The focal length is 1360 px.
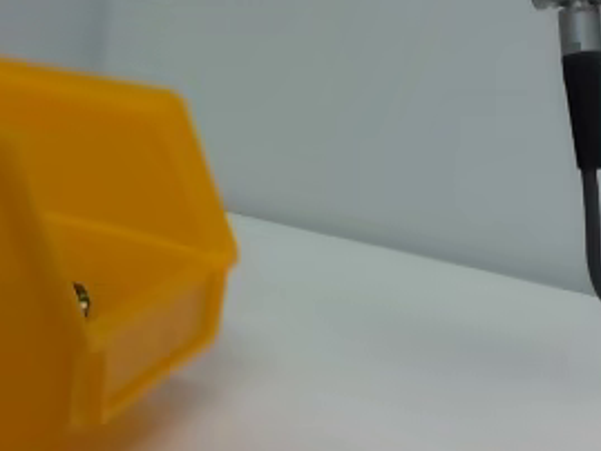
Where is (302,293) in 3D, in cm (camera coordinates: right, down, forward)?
(0.1, 3.6, 73.2)

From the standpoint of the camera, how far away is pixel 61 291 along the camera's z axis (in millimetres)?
421

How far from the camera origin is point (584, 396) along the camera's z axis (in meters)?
0.65

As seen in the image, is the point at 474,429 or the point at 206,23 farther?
the point at 206,23

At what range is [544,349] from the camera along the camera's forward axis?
0.71m

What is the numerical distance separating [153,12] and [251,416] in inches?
15.46

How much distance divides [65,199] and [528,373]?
244mm

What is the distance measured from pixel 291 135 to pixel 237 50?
0.211 feet

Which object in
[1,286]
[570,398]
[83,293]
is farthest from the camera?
[570,398]

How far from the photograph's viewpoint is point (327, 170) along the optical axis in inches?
34.18

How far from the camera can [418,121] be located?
2.778 feet

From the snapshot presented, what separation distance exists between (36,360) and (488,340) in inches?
12.88

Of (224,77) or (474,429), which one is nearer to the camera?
(474,429)

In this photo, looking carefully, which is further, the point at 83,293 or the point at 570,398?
the point at 570,398

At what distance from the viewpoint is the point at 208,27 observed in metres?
0.87

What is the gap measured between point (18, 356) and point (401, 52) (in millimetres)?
460

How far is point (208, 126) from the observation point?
2.893 feet

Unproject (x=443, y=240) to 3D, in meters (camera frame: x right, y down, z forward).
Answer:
(0.087, 0.008, 0.859)

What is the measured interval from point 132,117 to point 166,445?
129 millimetres

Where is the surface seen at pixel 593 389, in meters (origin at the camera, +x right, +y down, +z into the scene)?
(0.134, 0.075, 0.660)

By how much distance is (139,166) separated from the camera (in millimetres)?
545

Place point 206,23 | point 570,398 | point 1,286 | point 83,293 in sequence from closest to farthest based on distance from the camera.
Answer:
point 1,286 → point 83,293 → point 570,398 → point 206,23

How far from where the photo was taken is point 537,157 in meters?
0.83
